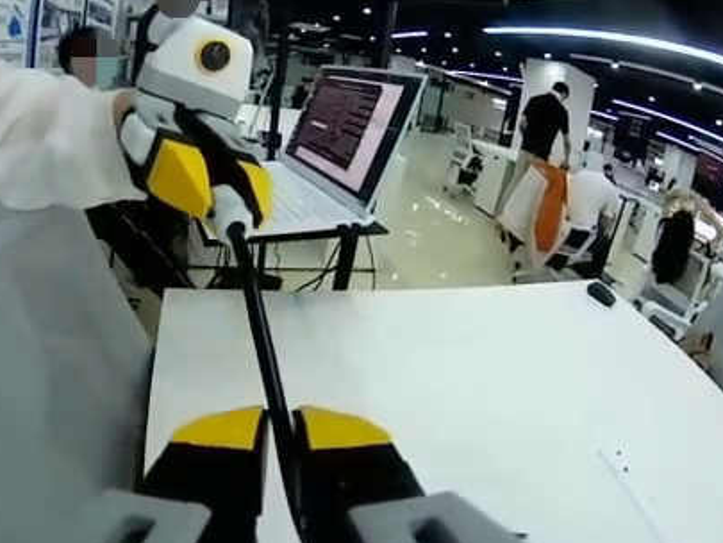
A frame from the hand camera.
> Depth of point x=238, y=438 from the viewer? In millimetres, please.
About 86 millimetres from the camera.
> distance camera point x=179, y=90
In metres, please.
Roughly 0.209 metres.
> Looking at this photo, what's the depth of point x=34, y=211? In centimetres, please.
Somewhere near 24.9 centimetres.
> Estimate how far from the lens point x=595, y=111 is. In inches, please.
196.9 inches or so.
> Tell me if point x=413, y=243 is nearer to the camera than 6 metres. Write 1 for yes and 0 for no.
1
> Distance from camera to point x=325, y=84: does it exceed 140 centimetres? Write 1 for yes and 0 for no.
0
